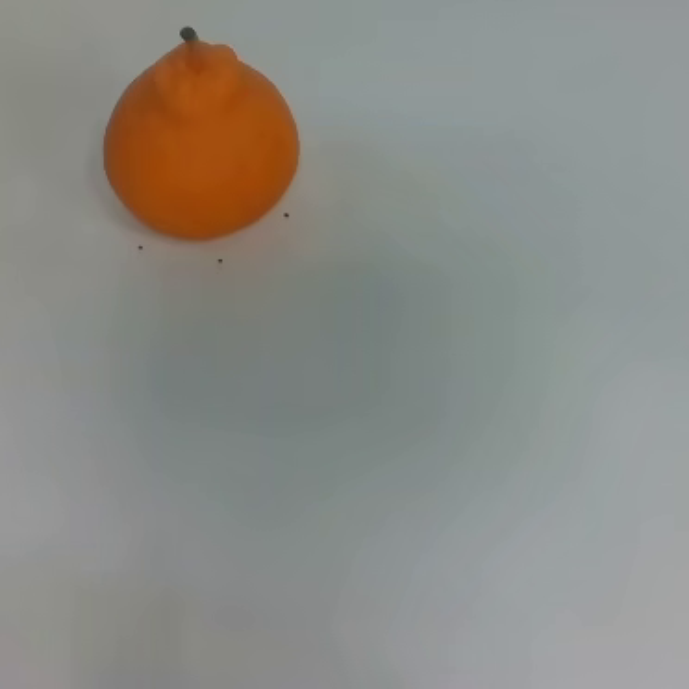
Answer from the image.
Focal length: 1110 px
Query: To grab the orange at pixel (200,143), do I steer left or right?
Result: Left
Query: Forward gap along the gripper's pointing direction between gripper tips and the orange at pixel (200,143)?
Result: Roughly 329 mm
